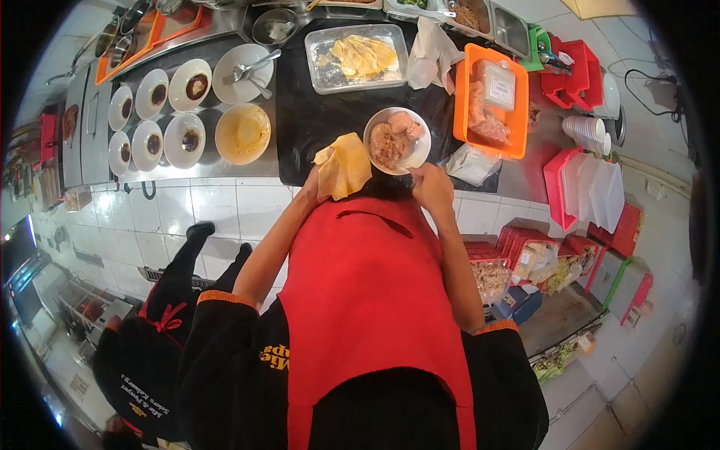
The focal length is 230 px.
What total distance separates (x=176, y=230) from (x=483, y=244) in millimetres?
2529

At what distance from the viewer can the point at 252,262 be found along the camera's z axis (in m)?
0.42

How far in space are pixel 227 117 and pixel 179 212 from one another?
4.612ft

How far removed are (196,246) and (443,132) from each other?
4.862 ft

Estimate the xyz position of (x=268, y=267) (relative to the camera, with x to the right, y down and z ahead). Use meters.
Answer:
(-0.178, 0.085, 0.445)

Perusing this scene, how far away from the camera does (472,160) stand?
0.53m

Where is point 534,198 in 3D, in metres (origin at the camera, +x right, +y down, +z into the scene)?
(0.681, -0.107, 0.681)

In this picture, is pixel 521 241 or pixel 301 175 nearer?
pixel 301 175

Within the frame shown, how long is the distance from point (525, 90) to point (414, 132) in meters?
0.40

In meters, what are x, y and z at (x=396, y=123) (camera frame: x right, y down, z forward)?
(0.101, -0.250, 0.521)

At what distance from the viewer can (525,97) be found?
46.0 centimetres

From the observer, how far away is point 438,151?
60.3 cm

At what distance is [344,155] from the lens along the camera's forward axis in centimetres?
51.0

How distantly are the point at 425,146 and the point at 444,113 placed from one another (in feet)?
0.43

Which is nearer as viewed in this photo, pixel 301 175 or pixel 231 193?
pixel 301 175

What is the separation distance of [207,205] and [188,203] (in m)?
0.18

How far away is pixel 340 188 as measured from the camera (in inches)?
20.78

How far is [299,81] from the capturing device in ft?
1.64

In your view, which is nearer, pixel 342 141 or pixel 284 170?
pixel 342 141

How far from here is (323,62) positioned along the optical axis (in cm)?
48.0

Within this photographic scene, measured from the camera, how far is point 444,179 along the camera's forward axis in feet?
1.51
